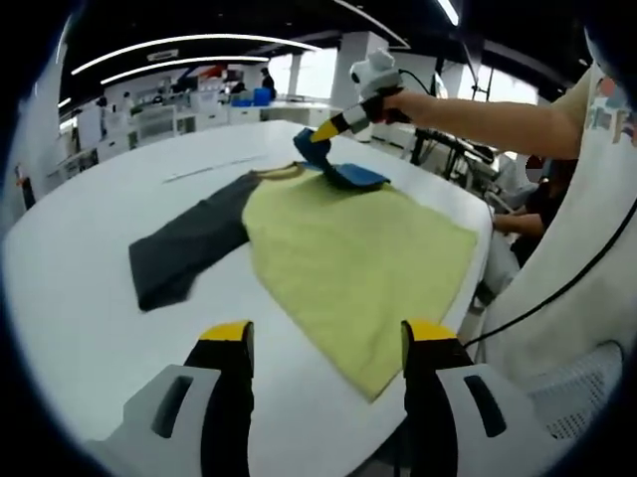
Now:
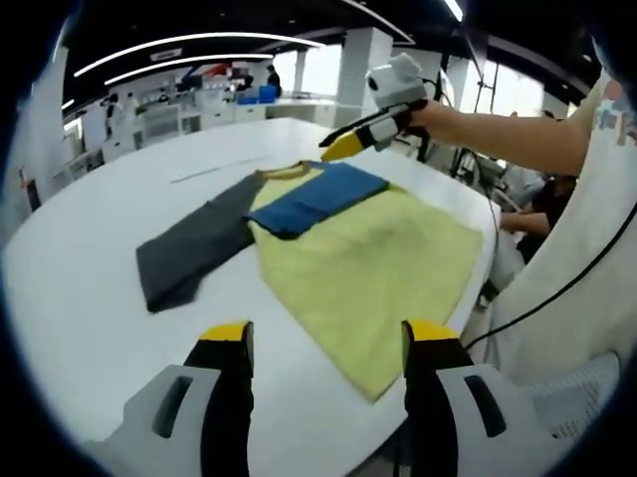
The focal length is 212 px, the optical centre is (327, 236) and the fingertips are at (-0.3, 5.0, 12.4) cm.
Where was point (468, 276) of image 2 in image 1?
[462, 276]
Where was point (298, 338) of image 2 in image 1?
[294, 337]
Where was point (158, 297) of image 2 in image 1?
[150, 294]
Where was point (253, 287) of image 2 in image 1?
[247, 285]
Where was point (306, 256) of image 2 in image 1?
[300, 255]
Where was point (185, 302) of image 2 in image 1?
[178, 300]
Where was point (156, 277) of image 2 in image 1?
[148, 275]
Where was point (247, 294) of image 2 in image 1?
[241, 292]
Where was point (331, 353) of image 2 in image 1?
[328, 352]
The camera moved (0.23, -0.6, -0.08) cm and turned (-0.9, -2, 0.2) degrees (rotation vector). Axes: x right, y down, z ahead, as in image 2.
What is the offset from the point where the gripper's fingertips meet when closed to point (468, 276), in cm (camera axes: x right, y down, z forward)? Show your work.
Match in image 1: (462, 276)
Lens distortion: too large to triangulate
Estimated depth ≈ 26.0 cm
Right of the camera ≈ 21.0 cm
Down from the camera ≈ 6.0 cm
From the fingertips = (right, down, depth) - fingertips = (21.0, 6.0, 26.0) - (-0.3, 5.0, 12.4) = (21.3, 1.0, 13.6) cm
Would closing now pinch that exact spot? no
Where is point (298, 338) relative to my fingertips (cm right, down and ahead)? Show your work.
Match in image 1: (294, 337)
Lens distortion: small
With the camera's turn undone = (294, 337) rotated by (0.9, 2, -0.2) degrees = (302, 333)
Shift in y = 333 - 338 = -5 px, too small to triangulate
Estimated depth ≈ 18.0 cm
Right of the camera ≈ -2.7 cm
Down from the camera ≈ 9.5 cm
From the fingertips = (right, down, depth) - fingertips = (-2.7, 9.5, 18.0) - (-0.3, 5.0, 12.4) = (-2.4, 4.5, 5.6) cm
Would closing now pinch that exact spot? no
